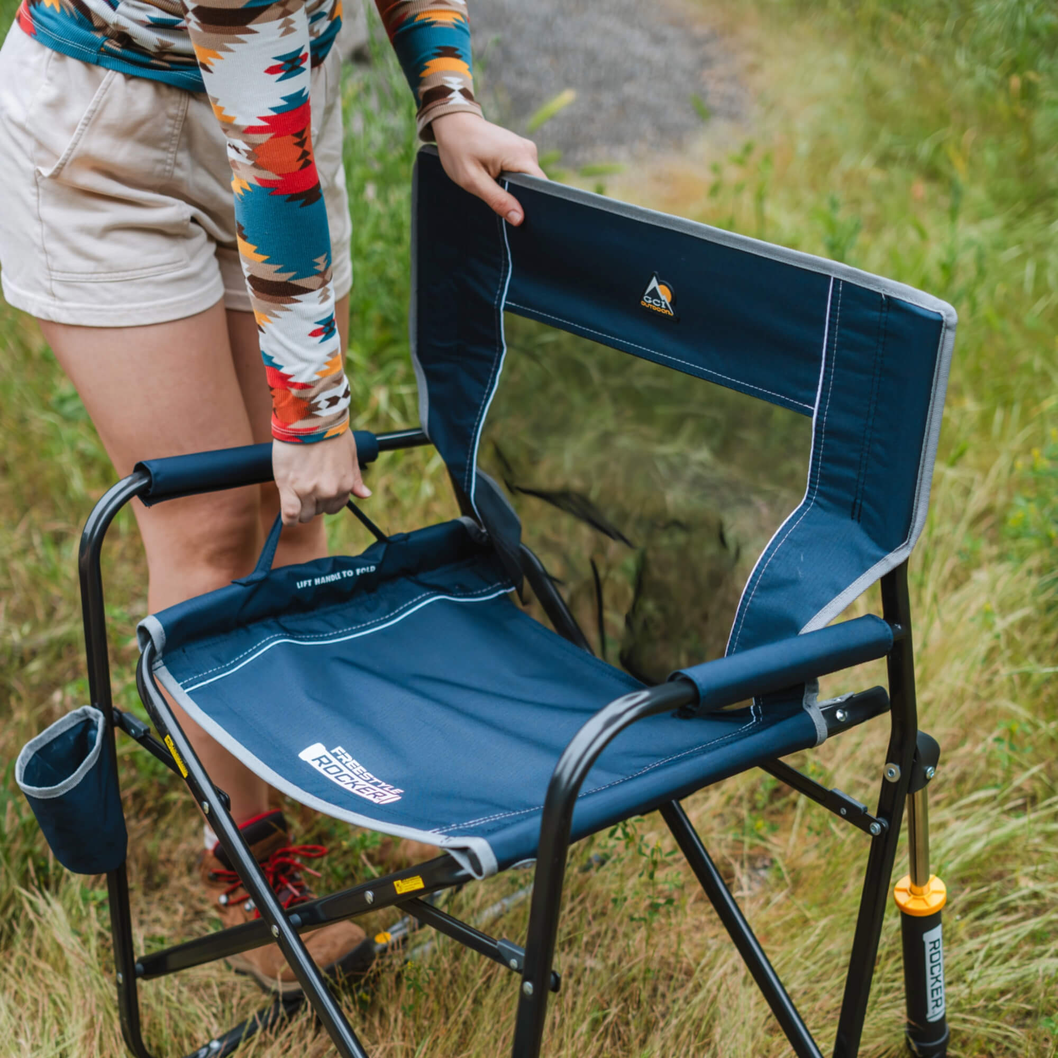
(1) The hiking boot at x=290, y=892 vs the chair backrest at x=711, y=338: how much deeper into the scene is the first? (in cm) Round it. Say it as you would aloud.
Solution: twenty-six centimetres
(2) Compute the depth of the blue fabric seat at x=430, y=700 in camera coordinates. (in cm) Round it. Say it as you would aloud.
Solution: one hundred fifty-three centimetres
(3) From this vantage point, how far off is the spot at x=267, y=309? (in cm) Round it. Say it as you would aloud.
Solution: one hundred thirty-seven centimetres
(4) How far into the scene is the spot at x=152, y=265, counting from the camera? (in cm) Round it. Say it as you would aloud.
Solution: one hundred forty-seven centimetres
